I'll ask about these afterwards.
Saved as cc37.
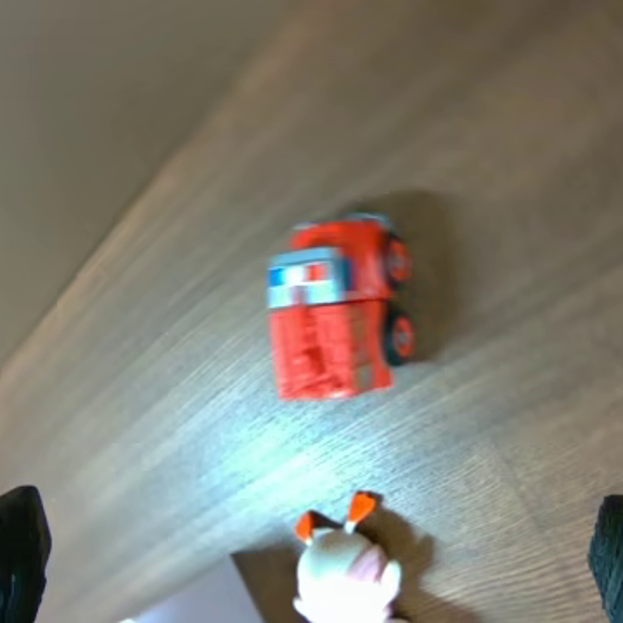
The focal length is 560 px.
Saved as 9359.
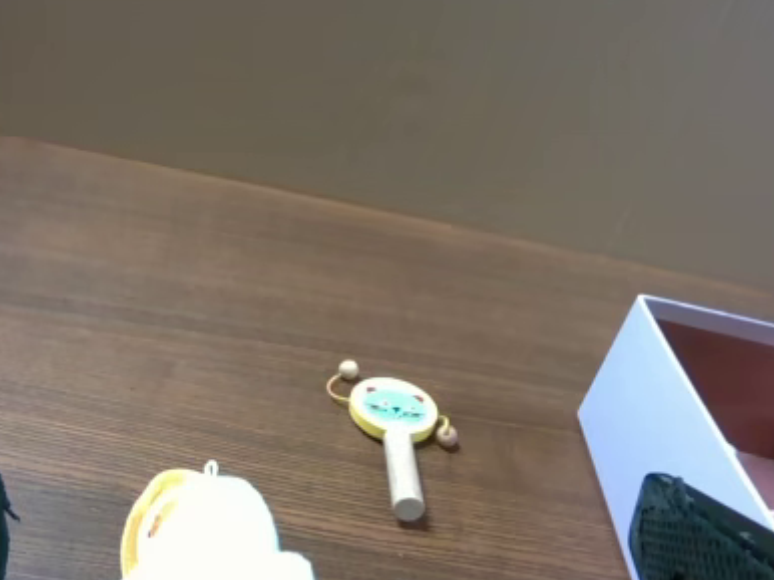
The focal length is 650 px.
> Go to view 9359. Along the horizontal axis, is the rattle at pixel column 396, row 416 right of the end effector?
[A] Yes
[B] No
[A]
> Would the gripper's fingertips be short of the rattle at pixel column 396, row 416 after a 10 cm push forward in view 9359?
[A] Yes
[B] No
[A]
